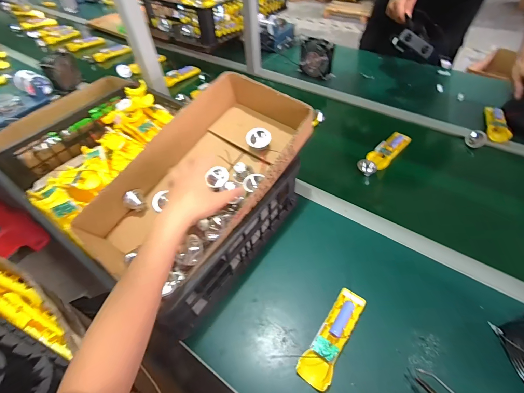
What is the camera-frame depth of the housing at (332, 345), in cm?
45.4
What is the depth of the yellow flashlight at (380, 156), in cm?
74.5
